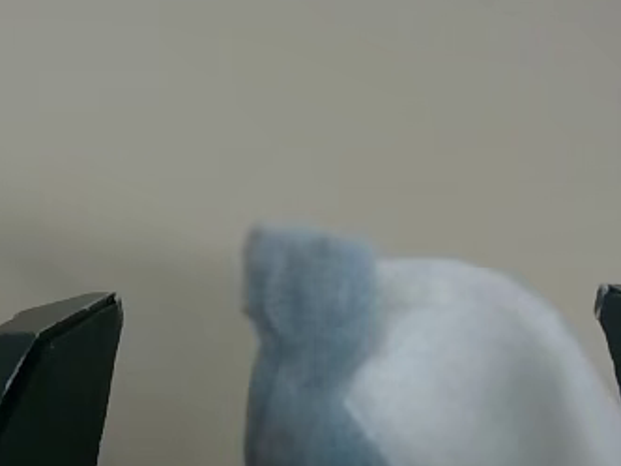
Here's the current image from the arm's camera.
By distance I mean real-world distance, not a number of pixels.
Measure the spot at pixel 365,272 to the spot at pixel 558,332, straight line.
Around 1.3 in.
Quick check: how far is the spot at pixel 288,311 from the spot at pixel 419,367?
About 0.8 in, straight-line.
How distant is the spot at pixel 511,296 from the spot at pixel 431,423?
About 1.2 in, straight-line.
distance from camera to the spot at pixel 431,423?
I'd estimate 4.2 in.
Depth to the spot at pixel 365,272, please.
Somewhere near 4.6 in.
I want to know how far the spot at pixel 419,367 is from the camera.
4.4 in from the camera.
